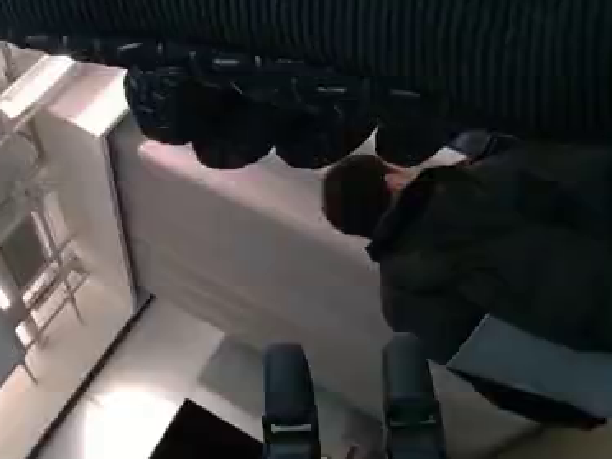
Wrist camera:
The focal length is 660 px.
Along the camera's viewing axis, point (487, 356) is 1.44 metres out.
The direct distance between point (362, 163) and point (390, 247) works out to 0.23 metres.
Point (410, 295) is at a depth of 1.49 metres.
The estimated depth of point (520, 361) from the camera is 1.42 metres.
